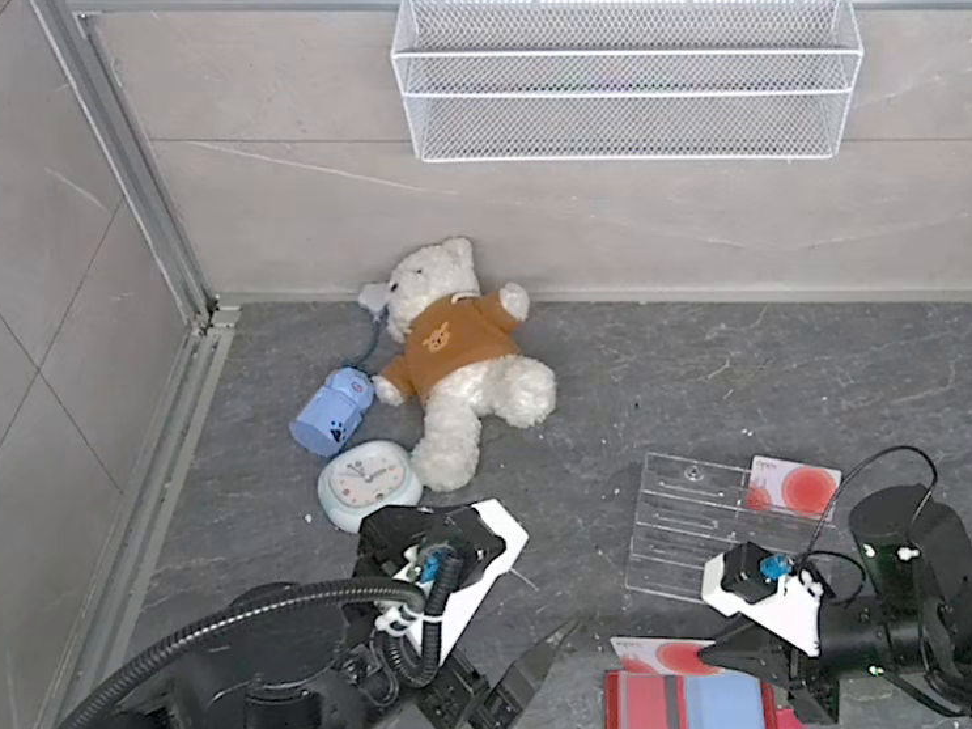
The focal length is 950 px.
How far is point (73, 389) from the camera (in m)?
0.957
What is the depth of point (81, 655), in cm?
98.3
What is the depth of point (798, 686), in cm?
64.5
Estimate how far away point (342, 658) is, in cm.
44.2
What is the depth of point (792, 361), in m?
1.172
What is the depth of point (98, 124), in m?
1.026
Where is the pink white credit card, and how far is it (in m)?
(773, 484), 0.937 m
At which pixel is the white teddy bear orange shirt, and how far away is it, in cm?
(454, 348), 107.2 cm
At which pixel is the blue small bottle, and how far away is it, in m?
(327, 422), 1.046 m
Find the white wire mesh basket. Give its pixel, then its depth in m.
(546, 84), 0.902 m
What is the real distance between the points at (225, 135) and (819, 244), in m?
0.719
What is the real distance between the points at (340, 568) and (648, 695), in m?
0.344
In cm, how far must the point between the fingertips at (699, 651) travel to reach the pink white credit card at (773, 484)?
24.2
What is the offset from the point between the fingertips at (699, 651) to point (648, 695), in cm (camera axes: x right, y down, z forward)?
-3.4, 8.6, 15.8
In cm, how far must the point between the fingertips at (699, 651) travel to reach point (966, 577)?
22.3
